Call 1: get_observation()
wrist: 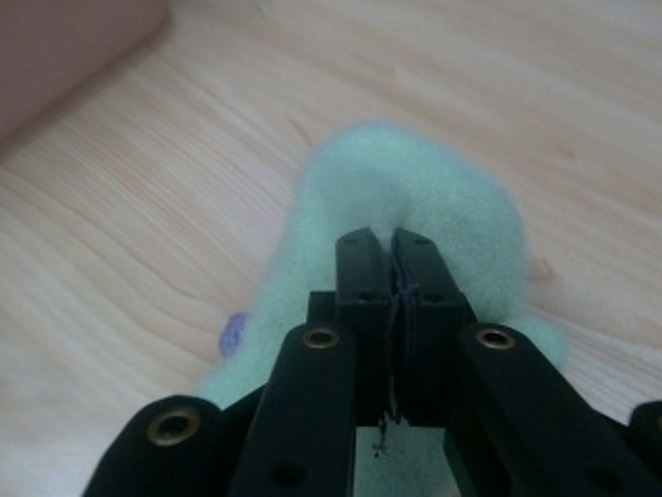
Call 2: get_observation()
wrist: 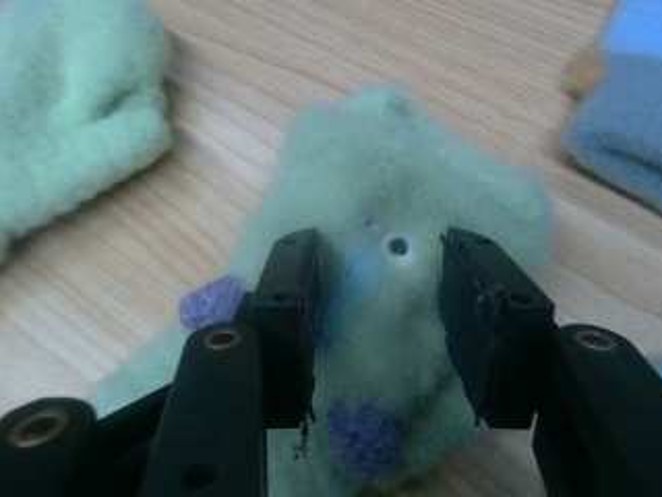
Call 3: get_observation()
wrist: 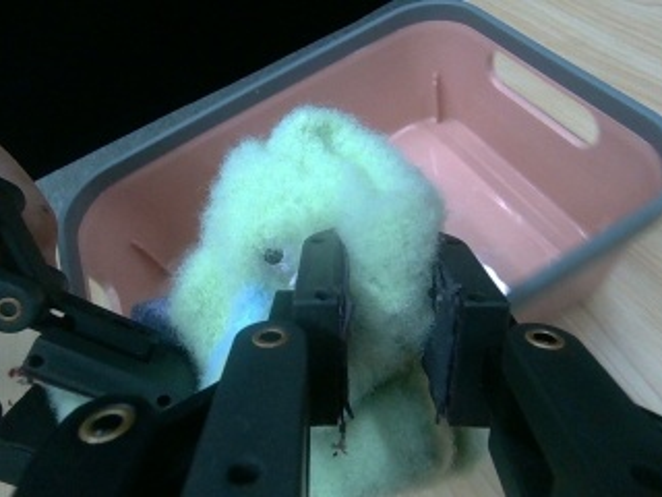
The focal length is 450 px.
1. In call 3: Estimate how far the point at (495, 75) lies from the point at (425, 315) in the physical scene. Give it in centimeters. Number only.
23
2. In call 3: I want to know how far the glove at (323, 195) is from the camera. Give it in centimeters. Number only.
9
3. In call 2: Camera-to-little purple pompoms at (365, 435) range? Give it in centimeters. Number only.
8
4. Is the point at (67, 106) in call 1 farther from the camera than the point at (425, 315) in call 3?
Yes
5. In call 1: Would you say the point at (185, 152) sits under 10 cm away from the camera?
No
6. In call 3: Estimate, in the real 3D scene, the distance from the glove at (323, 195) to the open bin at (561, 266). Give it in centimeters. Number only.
11
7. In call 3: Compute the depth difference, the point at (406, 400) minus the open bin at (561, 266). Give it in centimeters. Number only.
-8
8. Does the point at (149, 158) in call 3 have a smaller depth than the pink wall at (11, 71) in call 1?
No
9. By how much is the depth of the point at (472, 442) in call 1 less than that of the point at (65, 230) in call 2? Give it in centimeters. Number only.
7
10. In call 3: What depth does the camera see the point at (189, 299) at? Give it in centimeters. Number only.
9
